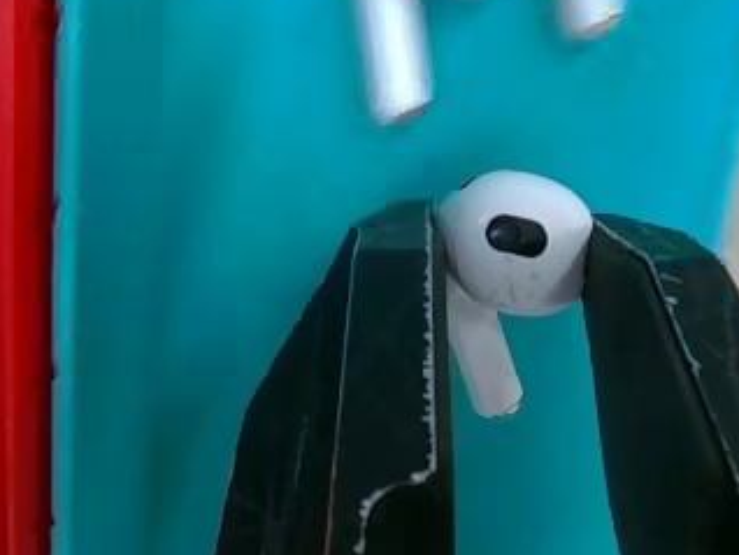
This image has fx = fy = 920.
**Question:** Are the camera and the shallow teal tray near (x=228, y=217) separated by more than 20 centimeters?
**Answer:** no

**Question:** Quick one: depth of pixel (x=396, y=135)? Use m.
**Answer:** 0.106 meters

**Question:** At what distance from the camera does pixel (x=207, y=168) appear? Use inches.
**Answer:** 4.0 inches

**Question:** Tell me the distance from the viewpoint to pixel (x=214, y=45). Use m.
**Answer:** 0.098 meters

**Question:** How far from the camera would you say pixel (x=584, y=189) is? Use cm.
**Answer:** 10.9 centimeters

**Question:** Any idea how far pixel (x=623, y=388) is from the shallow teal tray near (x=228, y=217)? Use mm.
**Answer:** 48 millimeters

